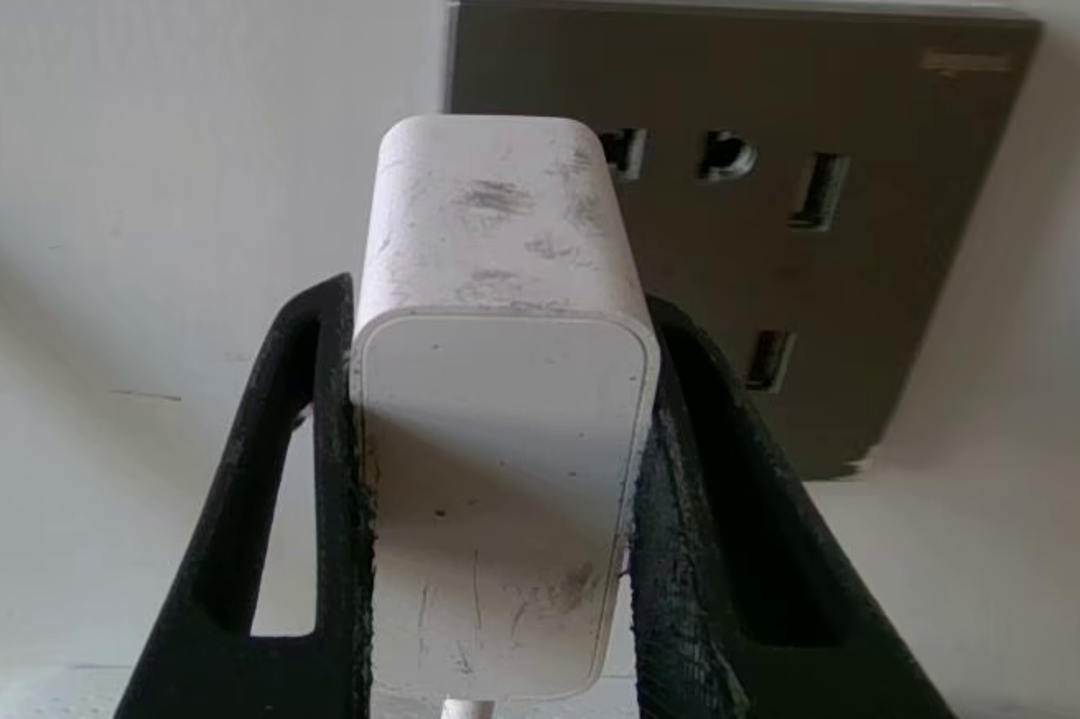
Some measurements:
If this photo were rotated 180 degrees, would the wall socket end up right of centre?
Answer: no
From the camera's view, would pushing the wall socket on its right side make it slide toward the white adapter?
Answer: yes
